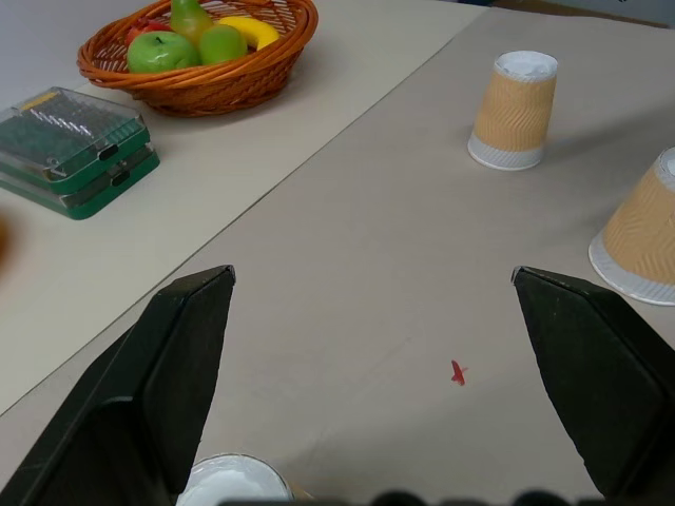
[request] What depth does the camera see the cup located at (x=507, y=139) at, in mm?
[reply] About 355 mm.
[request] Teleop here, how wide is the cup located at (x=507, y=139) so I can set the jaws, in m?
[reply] About 0.056 m.
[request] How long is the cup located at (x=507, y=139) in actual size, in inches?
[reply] About 3.9 in.
